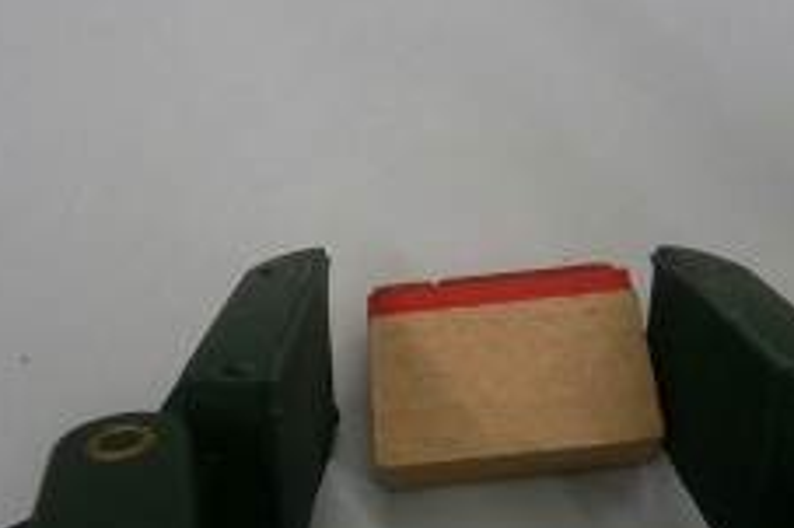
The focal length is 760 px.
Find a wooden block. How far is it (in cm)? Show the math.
Location: (508, 382)
Edges: (371, 389), (649, 361)
Apparent size = sqrt((649 - 371)**2 + (389 - 361)**2) = 279 px
Physical size ~ 3.2 cm
Distance from the camera = focal length * physical size / apparent size = 760 * 3.2 / 279 = 8.7 cm
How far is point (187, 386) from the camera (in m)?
0.069
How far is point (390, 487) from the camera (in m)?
0.102
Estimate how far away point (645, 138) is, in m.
0.124
